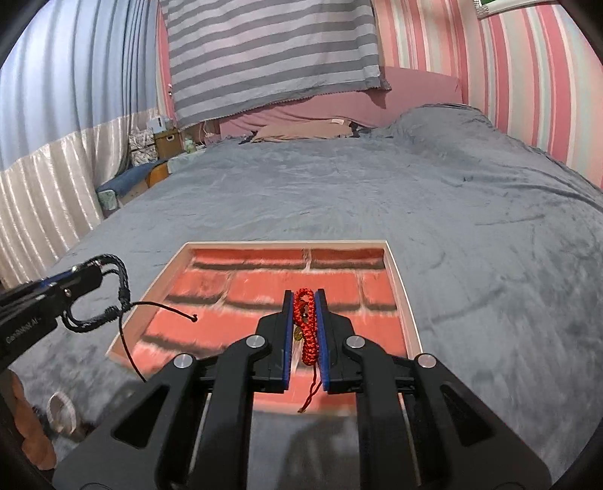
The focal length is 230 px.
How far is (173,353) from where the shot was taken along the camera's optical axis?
22.1 cm

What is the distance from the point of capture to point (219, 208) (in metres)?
0.570

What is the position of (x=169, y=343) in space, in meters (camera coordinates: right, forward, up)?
(-0.162, 0.232, -0.127)

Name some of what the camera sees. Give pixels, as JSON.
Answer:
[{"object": "red woven cord bracelet", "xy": [307, 328]}]

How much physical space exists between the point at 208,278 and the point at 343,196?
1.209ft

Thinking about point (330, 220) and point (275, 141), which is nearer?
point (330, 220)

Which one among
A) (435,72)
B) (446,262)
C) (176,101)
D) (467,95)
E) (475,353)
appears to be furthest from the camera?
(176,101)

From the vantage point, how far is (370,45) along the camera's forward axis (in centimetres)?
112.5

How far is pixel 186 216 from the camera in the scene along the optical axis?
0.553 meters

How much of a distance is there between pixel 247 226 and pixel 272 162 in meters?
0.521

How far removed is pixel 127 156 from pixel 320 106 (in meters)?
1.708

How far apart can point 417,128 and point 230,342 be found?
1.362 metres

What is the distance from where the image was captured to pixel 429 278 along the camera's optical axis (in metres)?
0.299

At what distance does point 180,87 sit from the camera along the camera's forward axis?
1486 millimetres

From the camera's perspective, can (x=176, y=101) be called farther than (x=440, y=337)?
Yes

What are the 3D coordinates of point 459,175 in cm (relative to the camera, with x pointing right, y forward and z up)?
(50.2, 59.4, 20.3)

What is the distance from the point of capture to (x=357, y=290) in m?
0.296

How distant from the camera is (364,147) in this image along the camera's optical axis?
40.38 inches
